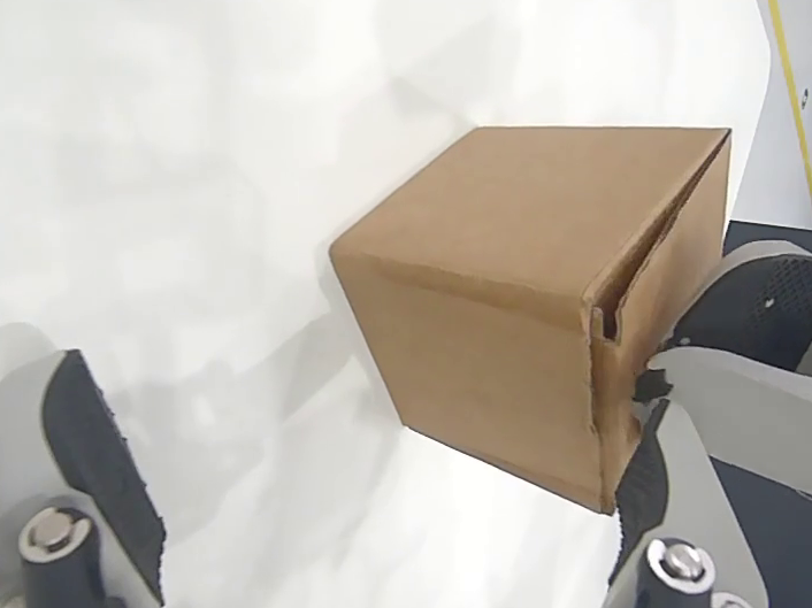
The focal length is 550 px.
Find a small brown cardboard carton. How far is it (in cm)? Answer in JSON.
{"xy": [507, 304], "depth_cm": 11.8}
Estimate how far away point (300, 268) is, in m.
0.154
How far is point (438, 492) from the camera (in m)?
0.245
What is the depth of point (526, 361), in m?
0.127
